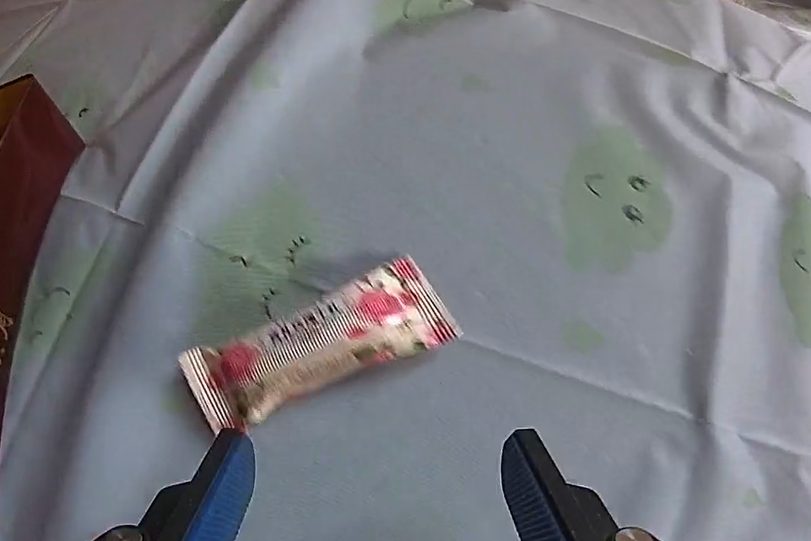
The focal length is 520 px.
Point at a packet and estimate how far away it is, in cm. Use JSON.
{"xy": [390, 313], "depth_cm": 15.4}
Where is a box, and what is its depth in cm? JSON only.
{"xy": [10, 127], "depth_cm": 17.4}
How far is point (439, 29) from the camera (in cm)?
21.3
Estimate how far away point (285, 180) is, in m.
0.190
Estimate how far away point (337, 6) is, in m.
0.218
